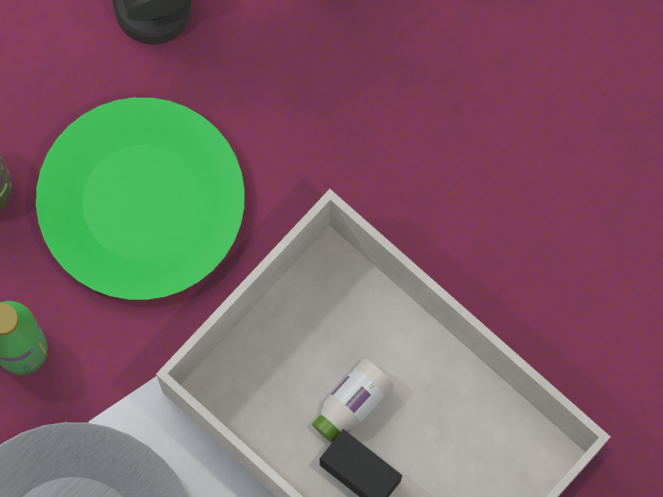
the box near <359, 467> z-depth (meters):
2.56
the box near <359, 467>–the surface at <91, 450> distance (meters):
0.28
the plate near <140, 198> camera range (meters):
2.67
viewer distance to the bottle near <352, 400> (meters):
2.58
